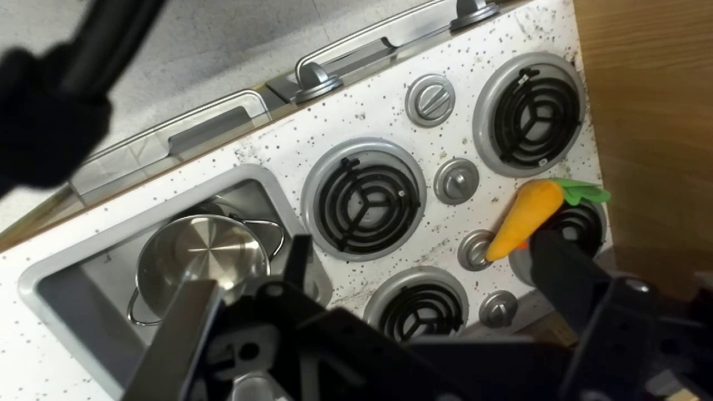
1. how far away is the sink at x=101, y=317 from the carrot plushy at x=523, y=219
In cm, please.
48.8 cm
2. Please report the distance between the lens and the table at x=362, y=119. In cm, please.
42.9 cm
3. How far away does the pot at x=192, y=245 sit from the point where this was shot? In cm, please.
45.3 cm
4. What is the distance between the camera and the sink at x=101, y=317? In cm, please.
45.3 cm
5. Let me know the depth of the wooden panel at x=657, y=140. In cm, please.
40.1 cm
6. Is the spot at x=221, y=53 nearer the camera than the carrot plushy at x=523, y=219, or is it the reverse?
the carrot plushy at x=523, y=219
